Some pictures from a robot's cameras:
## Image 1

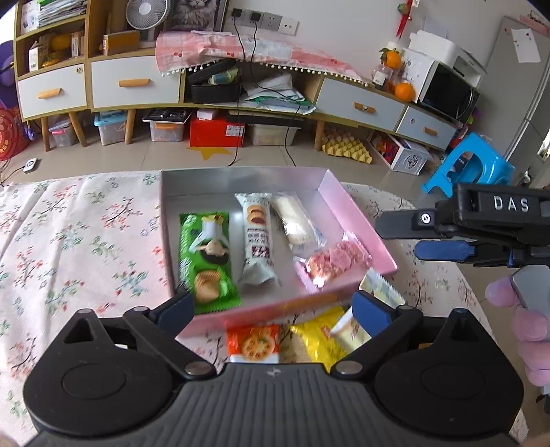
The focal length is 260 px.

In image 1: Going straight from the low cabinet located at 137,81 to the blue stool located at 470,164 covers 174 centimetres.
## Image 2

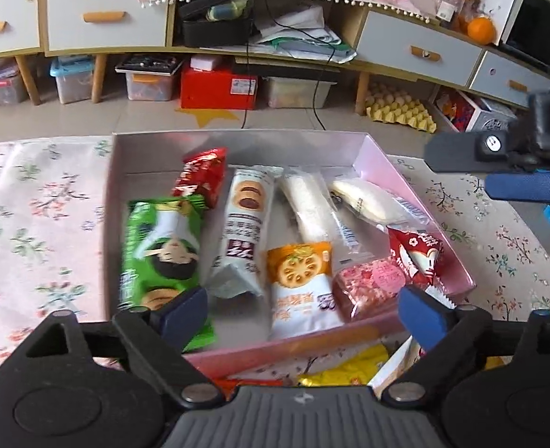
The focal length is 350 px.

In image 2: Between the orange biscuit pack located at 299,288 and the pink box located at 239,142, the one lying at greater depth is the pink box.
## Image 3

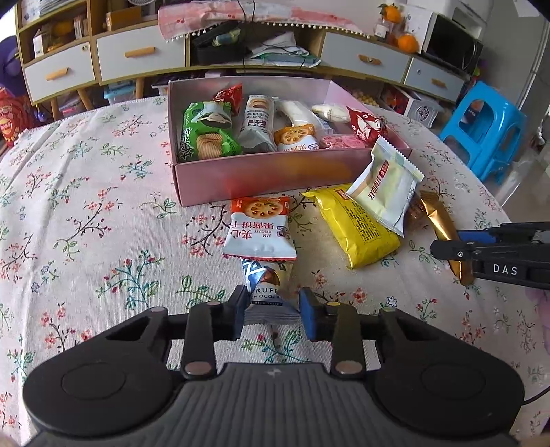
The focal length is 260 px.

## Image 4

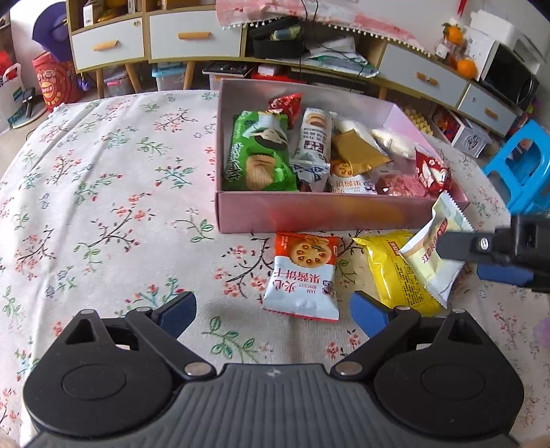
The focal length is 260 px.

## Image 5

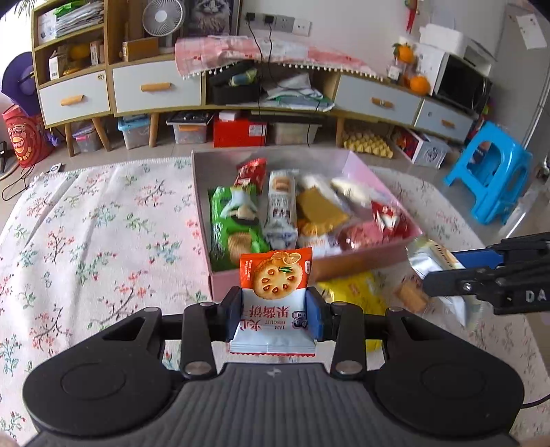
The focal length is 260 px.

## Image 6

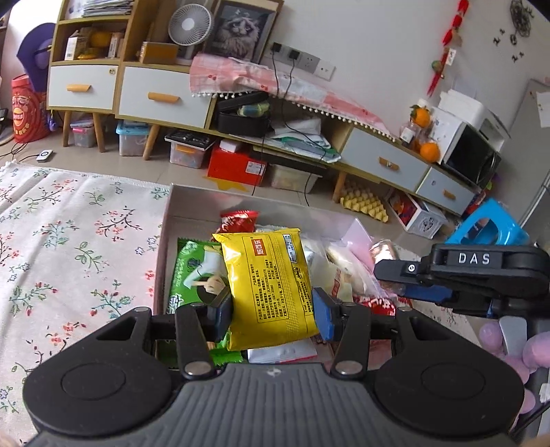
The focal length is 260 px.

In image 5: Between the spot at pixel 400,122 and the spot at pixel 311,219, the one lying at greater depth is the spot at pixel 400,122.
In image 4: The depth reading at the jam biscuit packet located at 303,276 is 17 centimetres.
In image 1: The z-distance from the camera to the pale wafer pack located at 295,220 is 32 centimetres.
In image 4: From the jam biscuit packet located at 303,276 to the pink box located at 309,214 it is 5 centimetres.
